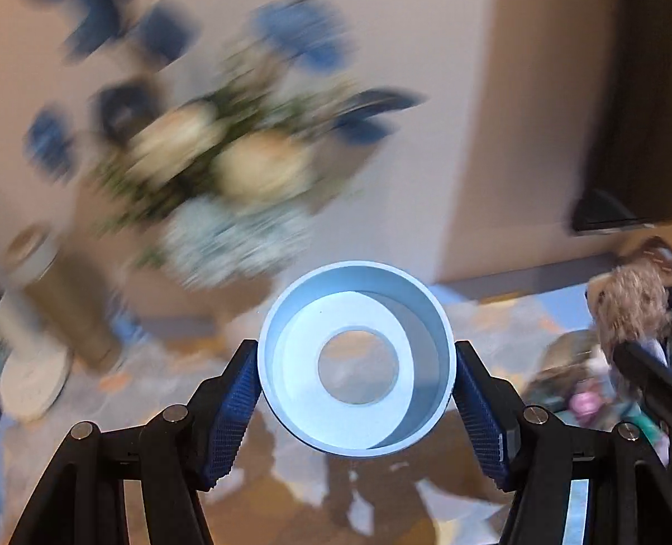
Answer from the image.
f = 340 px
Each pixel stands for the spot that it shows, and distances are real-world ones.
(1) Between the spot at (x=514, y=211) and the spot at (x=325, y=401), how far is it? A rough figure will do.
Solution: My estimate is 39 cm.
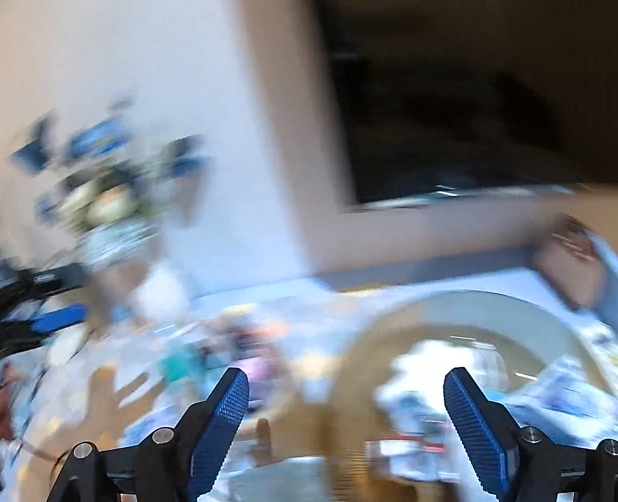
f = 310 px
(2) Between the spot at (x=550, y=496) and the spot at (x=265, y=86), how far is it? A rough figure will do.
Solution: My estimate is 41 cm.
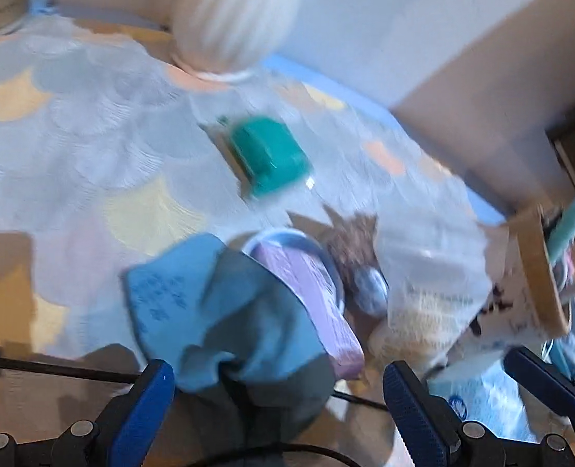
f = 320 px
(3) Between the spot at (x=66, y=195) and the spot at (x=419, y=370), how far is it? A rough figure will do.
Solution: My estimate is 23 cm.
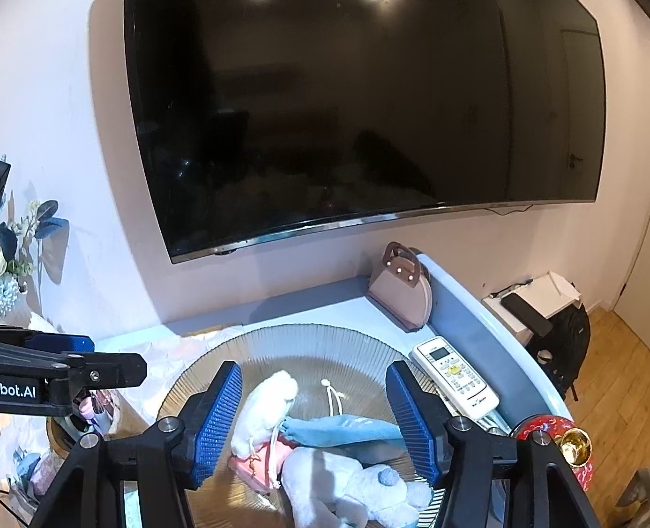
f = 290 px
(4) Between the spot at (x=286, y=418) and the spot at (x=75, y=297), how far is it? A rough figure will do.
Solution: My estimate is 42 cm.
